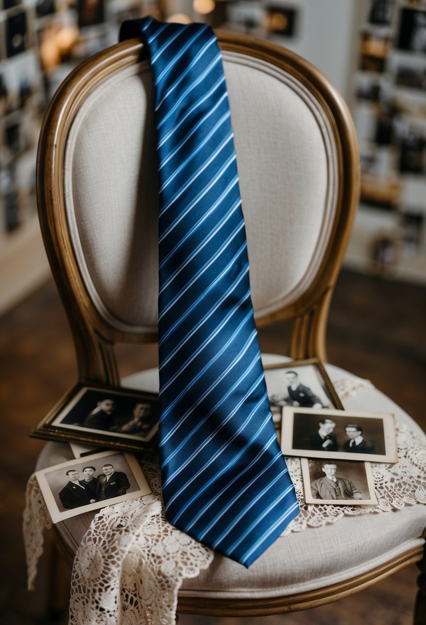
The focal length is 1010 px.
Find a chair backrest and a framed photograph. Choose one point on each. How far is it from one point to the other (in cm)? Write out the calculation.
Chair backrest: at (127, 202), depth ≈ 122.6 cm
Framed photograph: at (103, 419), depth ≈ 120.7 cm
Difference in the image plane ≈ 26.3 cm
Depth difference = 122.6 - 120.7 = 1.9 cm
Total distance = √(difference in the image plane² + depth difference²) = √(26.3² + 1.9²) = 26.4 cm
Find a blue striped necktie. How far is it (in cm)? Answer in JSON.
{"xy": [210, 314], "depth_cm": 118.9}
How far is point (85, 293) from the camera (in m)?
1.243
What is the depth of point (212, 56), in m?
1.220
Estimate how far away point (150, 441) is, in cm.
117.7
